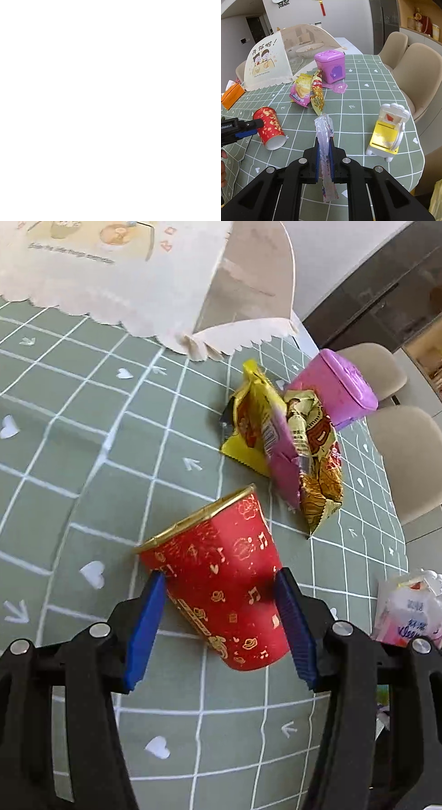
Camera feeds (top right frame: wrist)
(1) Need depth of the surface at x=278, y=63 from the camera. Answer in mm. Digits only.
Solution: 385
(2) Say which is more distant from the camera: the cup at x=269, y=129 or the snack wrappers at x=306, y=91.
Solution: snack wrappers
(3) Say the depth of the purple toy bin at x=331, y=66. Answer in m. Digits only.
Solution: 0.285
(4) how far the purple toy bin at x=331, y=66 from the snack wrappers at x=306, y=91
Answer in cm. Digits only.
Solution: 10.3
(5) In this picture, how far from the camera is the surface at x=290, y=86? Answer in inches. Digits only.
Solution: 14.5
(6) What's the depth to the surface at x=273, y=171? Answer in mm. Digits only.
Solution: 57
